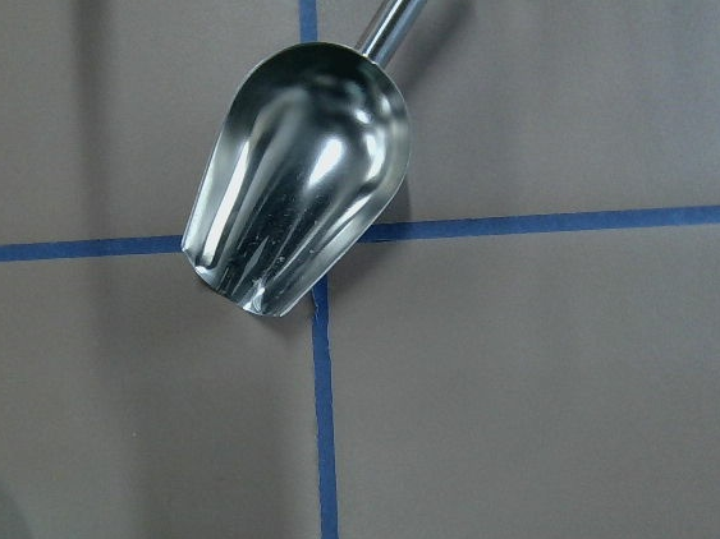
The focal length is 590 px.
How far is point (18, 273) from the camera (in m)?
0.353
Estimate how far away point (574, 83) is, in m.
0.330
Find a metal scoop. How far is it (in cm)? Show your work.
Location: (307, 165)
Opposite edges: (232, 106), (403, 177)
Size in the image = sqrt((403 - 232)^2 + (177 - 106)^2) = 185 px
Physical size: about 9.6 cm
Depth = focal length * physical size / size in the image = 590 * 9.6 / 185 = 30.6 cm
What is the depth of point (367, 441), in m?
0.338
